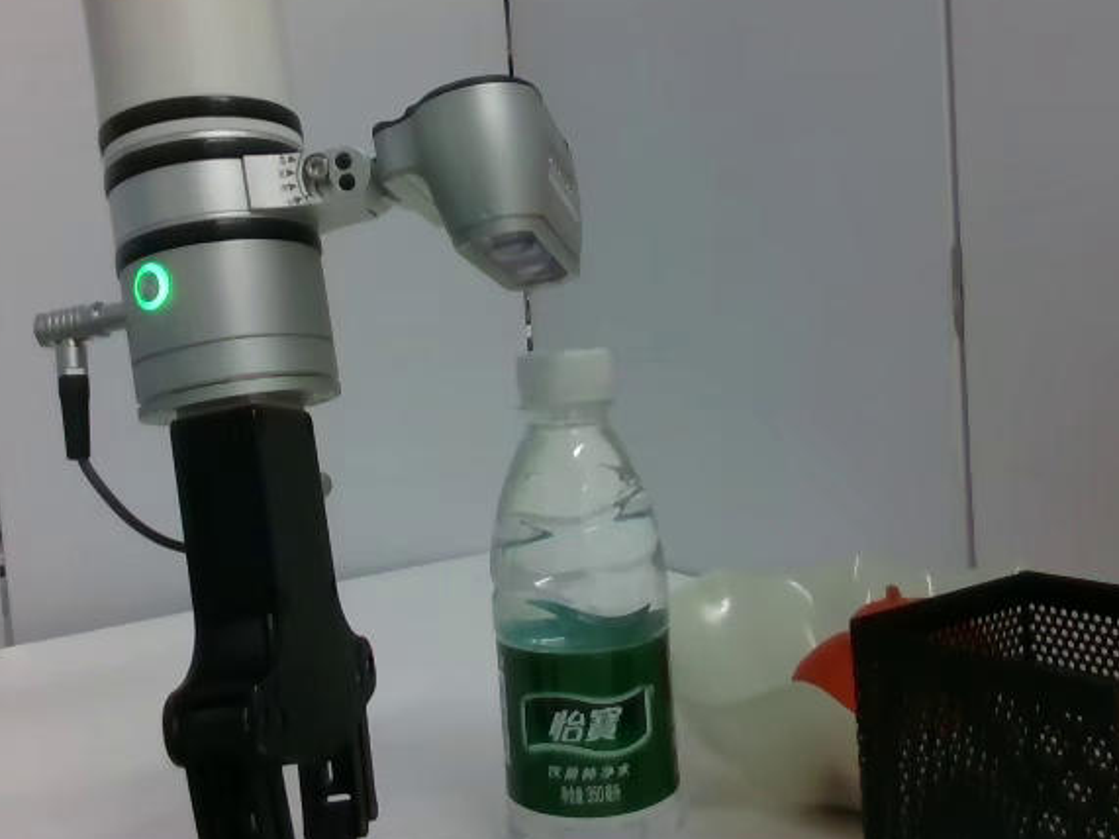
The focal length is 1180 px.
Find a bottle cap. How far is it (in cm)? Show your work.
Position in the image: (573, 377)
Edge pixels: (518, 382), (612, 375)
Size in pixels = sqrt((612 - 518)^2 + (382 - 375)^2) = 94 px
True size ≈ 3.1 cm
Depth = focal length * true size / size in pixels = 1180 * 3.1 / 94 = 38.9 cm
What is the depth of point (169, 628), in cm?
78.2
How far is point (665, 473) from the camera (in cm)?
84.9
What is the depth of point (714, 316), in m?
0.792
